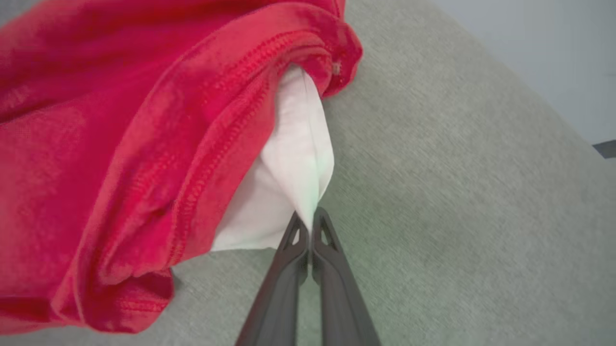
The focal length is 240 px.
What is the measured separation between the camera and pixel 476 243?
193 mm

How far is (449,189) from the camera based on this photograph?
197 mm

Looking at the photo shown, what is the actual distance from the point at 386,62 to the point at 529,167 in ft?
0.566

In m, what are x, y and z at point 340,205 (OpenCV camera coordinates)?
(0.026, 0.024, 0.177)

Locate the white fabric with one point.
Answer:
(293,173)

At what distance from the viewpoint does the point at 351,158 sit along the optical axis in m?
0.185

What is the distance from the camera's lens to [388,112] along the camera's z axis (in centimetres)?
20.1

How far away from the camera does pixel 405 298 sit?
17.5 cm

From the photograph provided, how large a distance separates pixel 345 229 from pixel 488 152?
6.20 inches

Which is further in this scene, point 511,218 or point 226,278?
point 511,218

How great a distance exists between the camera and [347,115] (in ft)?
0.631

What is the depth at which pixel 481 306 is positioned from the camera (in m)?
0.185

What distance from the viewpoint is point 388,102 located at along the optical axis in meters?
0.203

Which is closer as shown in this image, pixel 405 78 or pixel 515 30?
pixel 405 78

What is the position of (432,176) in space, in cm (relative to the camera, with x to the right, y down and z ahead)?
(10.4, 0.3, 19.6)

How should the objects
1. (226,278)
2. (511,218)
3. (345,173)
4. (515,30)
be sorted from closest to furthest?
(226,278) < (345,173) < (511,218) < (515,30)

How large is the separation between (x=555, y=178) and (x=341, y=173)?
228 millimetres

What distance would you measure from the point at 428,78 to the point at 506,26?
207 millimetres
